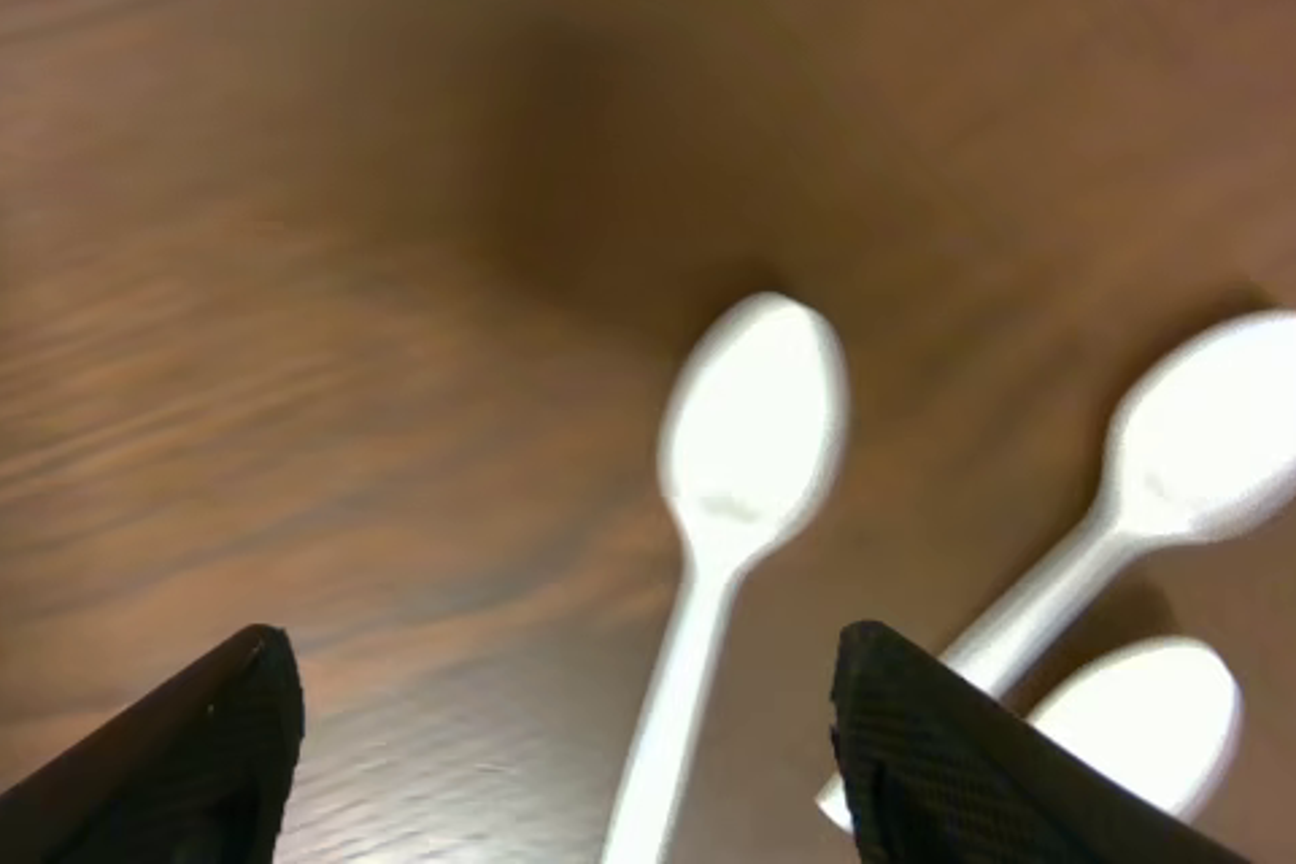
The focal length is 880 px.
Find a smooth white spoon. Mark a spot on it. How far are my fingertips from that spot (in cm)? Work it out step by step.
Where the fingertips would meet: at (549, 695), depth ≈ 9.5 cm
Smooth white spoon: at (1143, 714), depth ≈ 21.7 cm
Ahead = object depth - fingertip depth = 21.7 - 9.5 = 12.2 cm
Right of the fingertips ≈ 14.9 cm
Down from the fingertips ≈ 5.0 cm
Total distance = √(ahead² + right² + down²) = √(12.2² + 14.9² + 5.0²) = 19.9 cm
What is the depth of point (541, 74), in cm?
23.3
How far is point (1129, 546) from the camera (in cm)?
22.3
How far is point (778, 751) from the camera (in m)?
0.218
